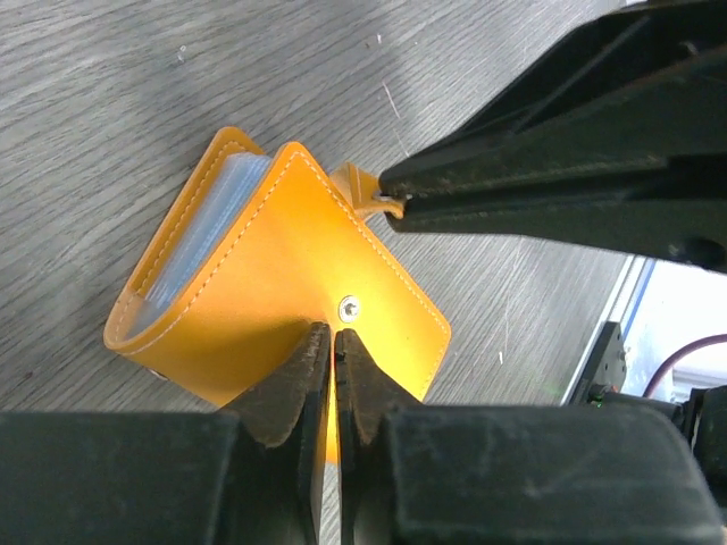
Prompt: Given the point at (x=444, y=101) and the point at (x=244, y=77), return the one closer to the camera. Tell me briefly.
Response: The nearer one is the point at (x=244, y=77).

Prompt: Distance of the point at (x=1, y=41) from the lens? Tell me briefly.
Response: About 0.105 m.

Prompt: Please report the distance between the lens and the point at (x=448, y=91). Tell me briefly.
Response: 0.243 m from the camera.

